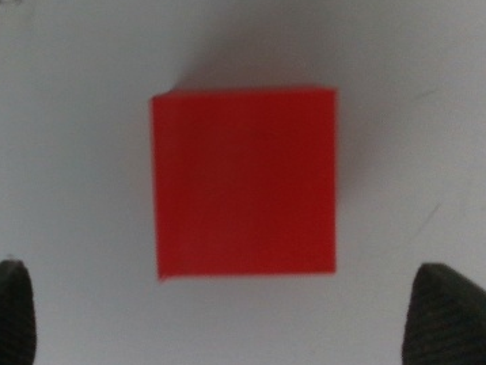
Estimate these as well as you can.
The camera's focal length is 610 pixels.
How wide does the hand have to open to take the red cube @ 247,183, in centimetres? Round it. 5 cm
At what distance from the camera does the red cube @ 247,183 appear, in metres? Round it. 0.17 m
